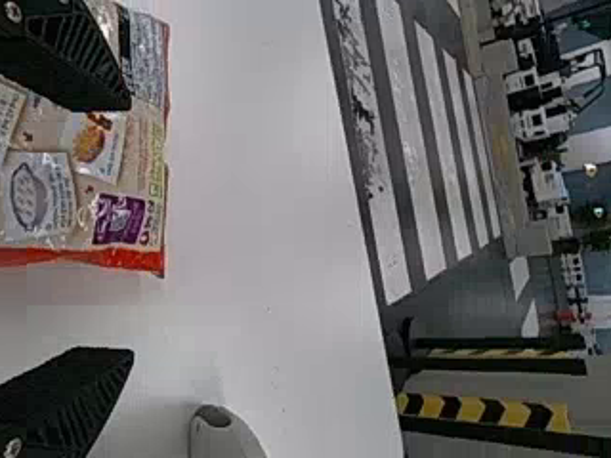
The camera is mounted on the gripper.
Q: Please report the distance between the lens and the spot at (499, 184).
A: It's 613.5 cm away.
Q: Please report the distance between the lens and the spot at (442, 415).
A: It's 208.8 cm away.
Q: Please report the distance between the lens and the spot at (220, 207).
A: It's 34.2 cm away.
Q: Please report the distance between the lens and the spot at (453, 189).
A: It's 405.8 cm away.
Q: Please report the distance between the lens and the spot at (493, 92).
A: It's 668.7 cm away.
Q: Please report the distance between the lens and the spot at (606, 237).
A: It's 1242.4 cm away.
